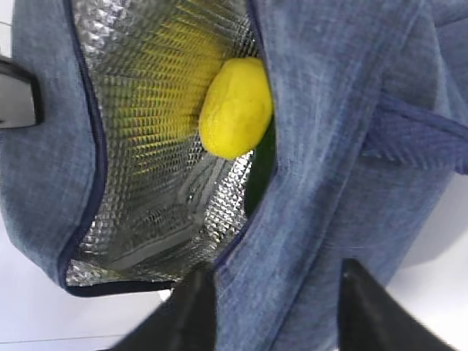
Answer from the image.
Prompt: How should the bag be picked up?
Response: Pinch a fold of its fabric or its strap firmly and lift slowly, keeping the opening upright so nothing falls out.

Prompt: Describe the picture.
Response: An open blue fabric bag with a greyish lining lies on a white surface, with a yellow lemon-like object and part of a dark green object inside, and blurry dark gripper tips at the bottom edge.

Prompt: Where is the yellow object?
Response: It is inside the open blue fabric bag, next to a dark green object.

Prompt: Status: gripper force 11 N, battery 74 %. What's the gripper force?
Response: The gripper force is 11 N.

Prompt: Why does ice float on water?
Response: Ice floats because it is less dense than liquid water.

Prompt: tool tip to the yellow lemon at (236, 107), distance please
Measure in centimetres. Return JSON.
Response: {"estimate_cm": 18.4}

